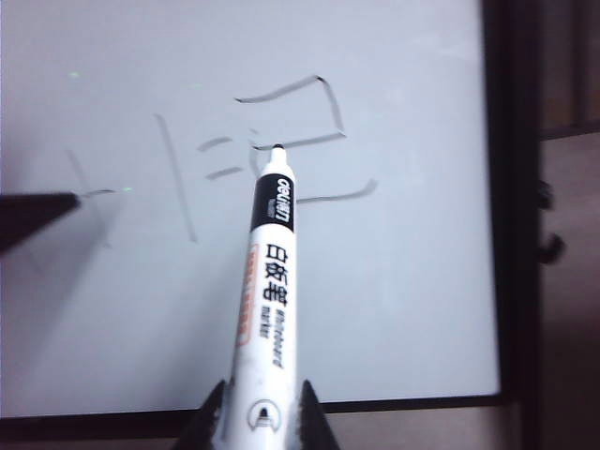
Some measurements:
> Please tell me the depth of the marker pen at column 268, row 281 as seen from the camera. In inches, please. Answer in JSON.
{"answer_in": 4}
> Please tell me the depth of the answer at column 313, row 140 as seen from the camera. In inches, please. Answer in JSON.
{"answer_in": 14}
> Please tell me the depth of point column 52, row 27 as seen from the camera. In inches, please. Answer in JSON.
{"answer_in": 14}
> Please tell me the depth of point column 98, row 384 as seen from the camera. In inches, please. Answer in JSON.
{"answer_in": 21}
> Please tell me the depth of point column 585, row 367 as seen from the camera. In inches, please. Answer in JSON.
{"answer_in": 51}
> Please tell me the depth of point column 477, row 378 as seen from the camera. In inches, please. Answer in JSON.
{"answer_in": 18}
